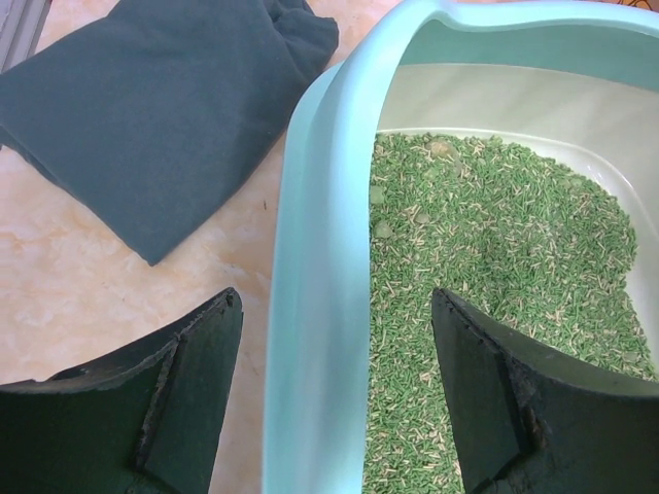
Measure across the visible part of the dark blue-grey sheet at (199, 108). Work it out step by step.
Actual size ≈ 17.8 cm
Edges: (93, 22), (262, 159)
Size in the image = sqrt((262 - 93)^2 + (159 - 22)^2) = 218 px
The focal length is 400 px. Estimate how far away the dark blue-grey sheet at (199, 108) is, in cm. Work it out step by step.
Distance = focal length * actual size / size in the image = 400 * 17.8 / 218 = 32.7 cm
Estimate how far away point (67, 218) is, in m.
0.307
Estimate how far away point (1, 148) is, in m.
0.311
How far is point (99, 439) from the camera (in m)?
0.060
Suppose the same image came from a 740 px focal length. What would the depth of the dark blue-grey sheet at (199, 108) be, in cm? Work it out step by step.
Distance = focal length * actual size / size in the image = 740 * 17.8 / 218 = 60.4 cm
